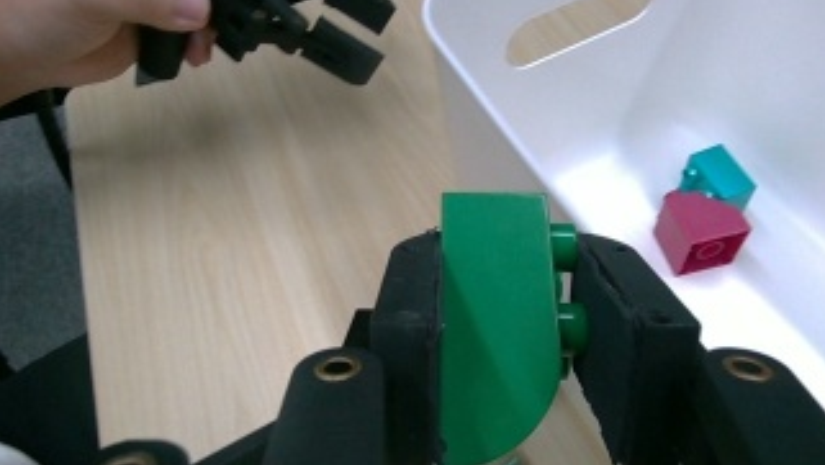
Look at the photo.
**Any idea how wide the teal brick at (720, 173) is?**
3.4 centimeters

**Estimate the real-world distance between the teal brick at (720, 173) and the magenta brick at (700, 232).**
3.7 centimeters

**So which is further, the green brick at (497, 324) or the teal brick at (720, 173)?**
the teal brick

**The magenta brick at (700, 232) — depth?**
26.6 centimeters

